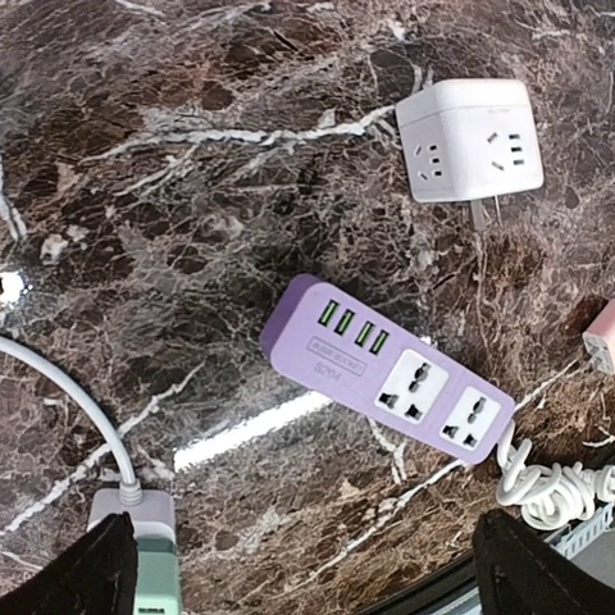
Q1. What horizontal direction, left or right, takes the purple power strip seen at column 324, row 340 to the plug seen at column 469, row 137 in this picture?
A1. right

Q2. Would a 80 mm gap between the fingers be wide enough for the purple power strip seen at column 324, row 340?
A2. yep

Q3. Measured from the plug seen at column 469, row 137, is the purple power strip seen at column 324, row 340 up or down in the camera frame?
A3. down

